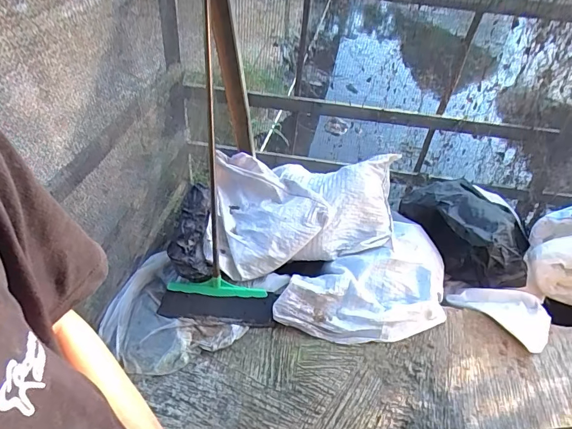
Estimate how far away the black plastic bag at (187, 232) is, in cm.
145.1
